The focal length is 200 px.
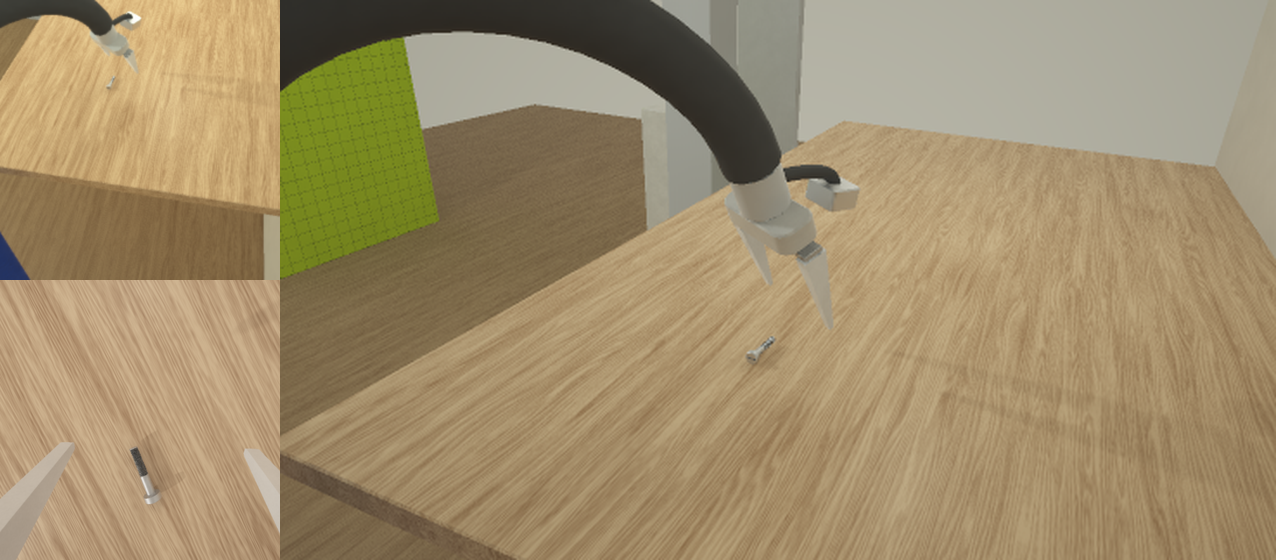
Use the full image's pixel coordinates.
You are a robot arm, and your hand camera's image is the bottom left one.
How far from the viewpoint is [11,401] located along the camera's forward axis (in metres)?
0.20

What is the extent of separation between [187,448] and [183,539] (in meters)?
0.08

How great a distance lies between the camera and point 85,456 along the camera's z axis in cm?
18.8

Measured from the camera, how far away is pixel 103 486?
187mm

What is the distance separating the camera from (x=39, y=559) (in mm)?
206

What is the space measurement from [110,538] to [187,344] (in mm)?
188

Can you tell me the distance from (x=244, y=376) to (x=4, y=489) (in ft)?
0.81

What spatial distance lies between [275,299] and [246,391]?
74 millimetres

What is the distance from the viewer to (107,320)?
17.3 centimetres

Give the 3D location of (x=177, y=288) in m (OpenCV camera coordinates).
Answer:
(0.031, -0.107, 0.160)

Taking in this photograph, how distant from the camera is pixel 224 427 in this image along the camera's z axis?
0.530 ft

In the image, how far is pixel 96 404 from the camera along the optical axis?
0.18m

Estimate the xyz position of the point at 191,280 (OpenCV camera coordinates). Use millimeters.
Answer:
(42, -112, 157)

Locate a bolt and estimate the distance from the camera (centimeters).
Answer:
(150, 490), 16.7 centimeters

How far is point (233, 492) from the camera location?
0.540 ft
